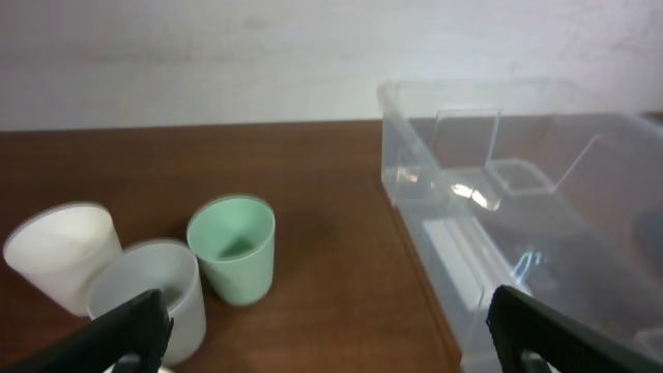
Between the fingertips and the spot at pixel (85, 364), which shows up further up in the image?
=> the fingertips
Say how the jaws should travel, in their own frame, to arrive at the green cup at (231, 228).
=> 103 mm left, then 115 mm down, then 217 mm forward
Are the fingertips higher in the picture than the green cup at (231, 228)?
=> nope
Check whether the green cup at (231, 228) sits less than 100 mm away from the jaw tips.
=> nope
